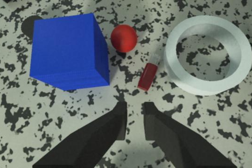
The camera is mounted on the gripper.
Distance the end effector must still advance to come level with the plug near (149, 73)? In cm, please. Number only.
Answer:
4.6
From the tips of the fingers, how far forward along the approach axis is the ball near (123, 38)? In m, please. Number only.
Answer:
0.047
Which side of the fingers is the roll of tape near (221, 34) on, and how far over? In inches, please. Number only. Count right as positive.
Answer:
4.4
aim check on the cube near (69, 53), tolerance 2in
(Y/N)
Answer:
N
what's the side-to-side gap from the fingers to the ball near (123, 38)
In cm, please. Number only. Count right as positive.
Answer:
-1.4
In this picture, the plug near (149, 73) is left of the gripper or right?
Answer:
right
